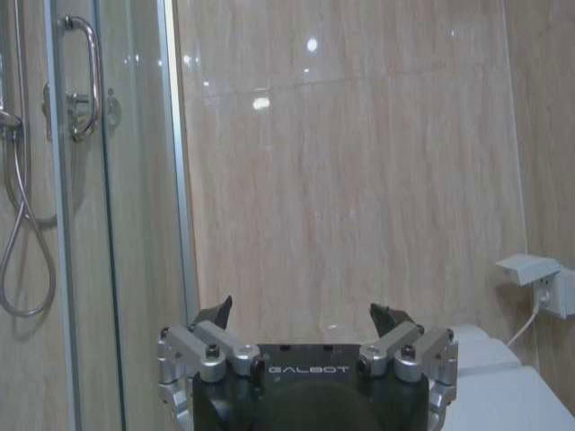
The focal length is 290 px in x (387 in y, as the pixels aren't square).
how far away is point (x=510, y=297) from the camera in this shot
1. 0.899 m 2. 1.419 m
1
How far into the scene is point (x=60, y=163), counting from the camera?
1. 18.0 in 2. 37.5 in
1
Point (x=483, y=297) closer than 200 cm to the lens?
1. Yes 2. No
1
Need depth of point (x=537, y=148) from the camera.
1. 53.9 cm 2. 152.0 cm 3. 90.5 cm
3
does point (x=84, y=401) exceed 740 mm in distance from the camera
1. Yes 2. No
2
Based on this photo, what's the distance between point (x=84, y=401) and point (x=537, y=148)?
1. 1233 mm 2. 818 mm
1
